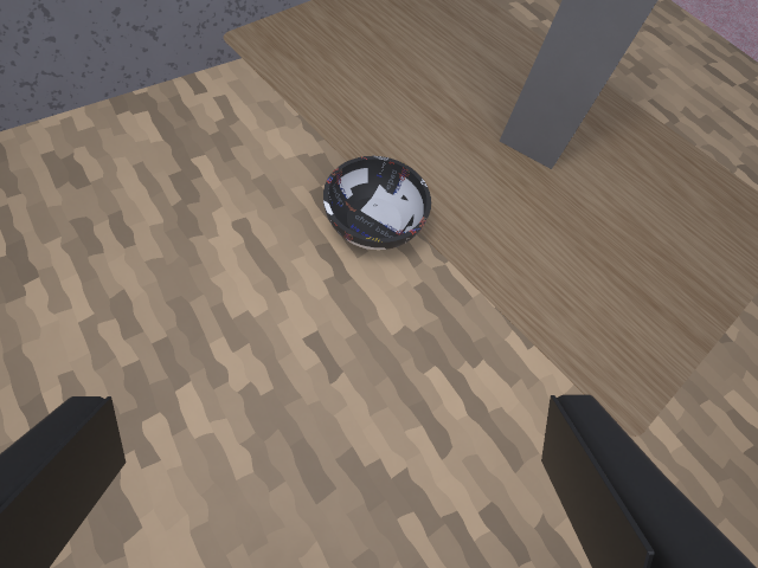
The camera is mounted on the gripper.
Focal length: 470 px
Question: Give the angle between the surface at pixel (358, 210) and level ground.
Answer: Approximately 1 degree

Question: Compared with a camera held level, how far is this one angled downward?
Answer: Approximately 61 degrees

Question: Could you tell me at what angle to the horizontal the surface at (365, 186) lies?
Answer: Approximately 47 degrees

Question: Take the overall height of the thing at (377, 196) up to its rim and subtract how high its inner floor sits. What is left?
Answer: Approximately 0.030 m

